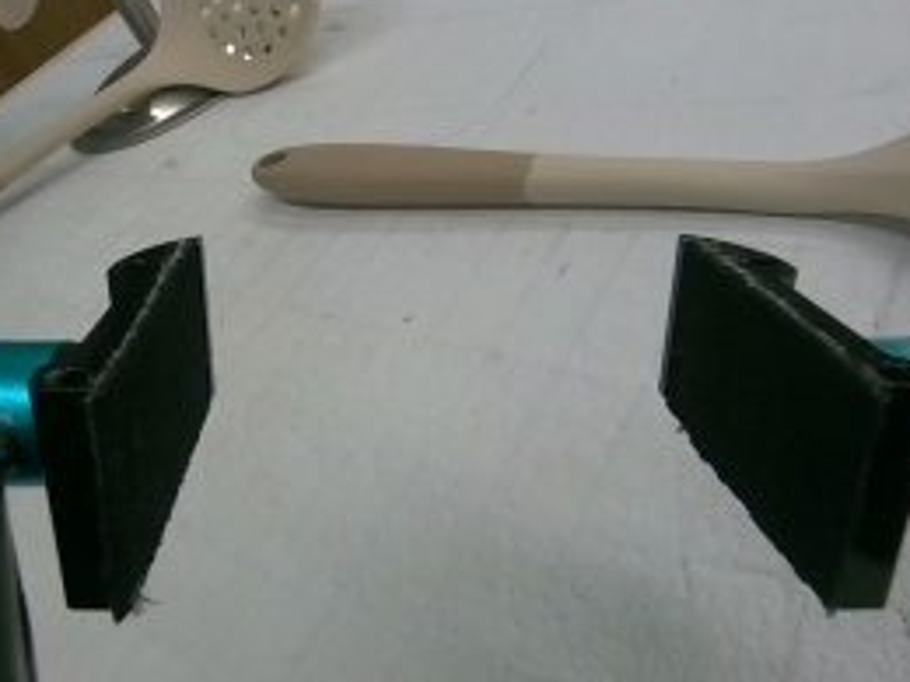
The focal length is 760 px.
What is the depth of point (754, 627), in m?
0.123
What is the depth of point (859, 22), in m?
0.227
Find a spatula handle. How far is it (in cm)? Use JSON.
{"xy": [330, 176], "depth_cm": 25.7}
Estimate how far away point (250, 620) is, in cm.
16.3
